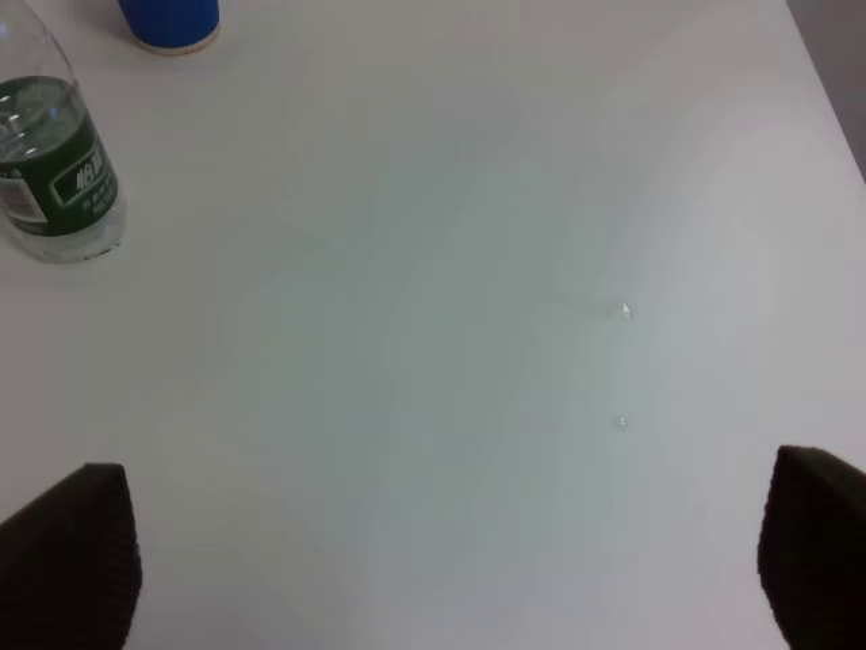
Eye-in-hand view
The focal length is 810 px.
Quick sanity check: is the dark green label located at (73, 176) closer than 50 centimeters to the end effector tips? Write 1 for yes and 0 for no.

1

